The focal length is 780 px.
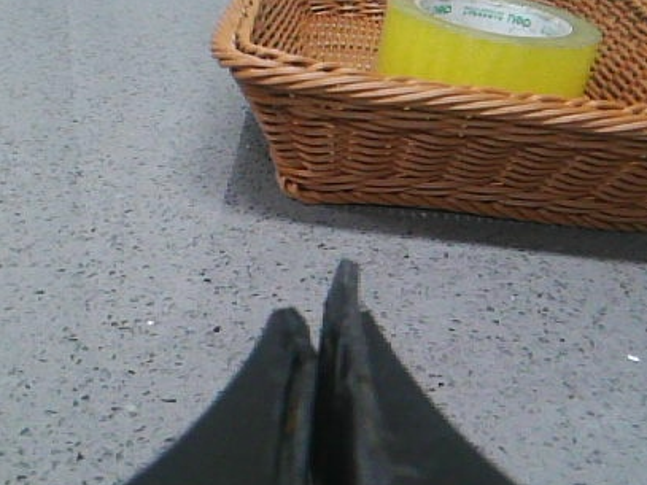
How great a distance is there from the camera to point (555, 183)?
31.7 cm

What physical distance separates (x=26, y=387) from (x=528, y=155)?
0.642 feet

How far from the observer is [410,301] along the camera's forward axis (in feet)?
0.92

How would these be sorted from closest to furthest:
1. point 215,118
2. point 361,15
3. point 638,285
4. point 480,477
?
1. point 480,477
2. point 638,285
3. point 215,118
4. point 361,15

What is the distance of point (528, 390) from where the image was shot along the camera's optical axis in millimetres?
245

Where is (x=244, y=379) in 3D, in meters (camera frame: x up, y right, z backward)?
(-0.017, -0.010, -0.098)

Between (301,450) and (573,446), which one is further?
(573,446)

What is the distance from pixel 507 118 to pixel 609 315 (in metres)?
0.08

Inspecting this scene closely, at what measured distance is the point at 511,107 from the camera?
10.95 inches

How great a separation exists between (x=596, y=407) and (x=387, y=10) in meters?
0.23

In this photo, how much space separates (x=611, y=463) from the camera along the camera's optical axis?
22.2 centimetres

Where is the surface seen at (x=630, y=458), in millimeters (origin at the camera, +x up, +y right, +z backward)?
(-60, 86, -225)

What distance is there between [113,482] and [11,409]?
0.04 meters

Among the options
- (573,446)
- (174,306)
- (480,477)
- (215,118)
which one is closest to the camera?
(480,477)

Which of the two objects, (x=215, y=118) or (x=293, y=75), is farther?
(x=215, y=118)

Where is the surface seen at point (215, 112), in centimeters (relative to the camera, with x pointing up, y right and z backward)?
(6.9, -5.7, -41.1)

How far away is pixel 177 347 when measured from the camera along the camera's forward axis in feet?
0.80

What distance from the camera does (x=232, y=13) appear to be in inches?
13.57

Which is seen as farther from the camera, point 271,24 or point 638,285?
point 271,24

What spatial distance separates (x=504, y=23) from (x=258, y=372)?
0.38 m

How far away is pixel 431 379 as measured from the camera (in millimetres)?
244

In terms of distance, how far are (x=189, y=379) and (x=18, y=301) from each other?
67 mm

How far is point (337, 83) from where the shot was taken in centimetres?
27.8
